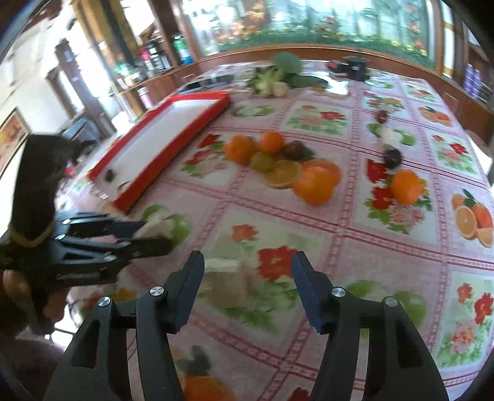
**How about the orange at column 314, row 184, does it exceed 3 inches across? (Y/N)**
N

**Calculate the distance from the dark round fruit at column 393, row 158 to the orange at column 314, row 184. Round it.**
5 inches

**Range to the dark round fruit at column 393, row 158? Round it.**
6 inches

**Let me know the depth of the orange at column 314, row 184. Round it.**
6 inches

